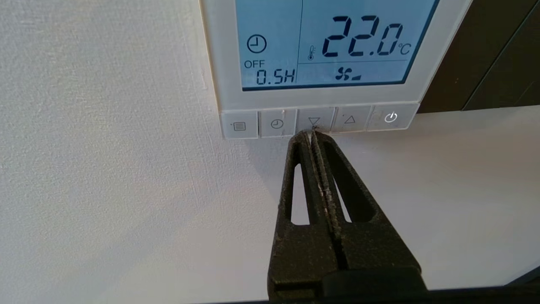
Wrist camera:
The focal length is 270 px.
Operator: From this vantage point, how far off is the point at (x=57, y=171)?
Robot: Close to 140 millimetres.
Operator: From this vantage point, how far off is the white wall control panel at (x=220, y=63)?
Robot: Close to 89 millimetres.
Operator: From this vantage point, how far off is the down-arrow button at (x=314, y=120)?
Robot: Close to 111 millimetres.
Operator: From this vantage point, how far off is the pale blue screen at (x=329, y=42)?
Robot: Close to 87 millimetres.
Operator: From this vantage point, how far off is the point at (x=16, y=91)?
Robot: Close to 107 millimetres.
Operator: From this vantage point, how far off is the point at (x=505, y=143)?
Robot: Close to 167 millimetres.
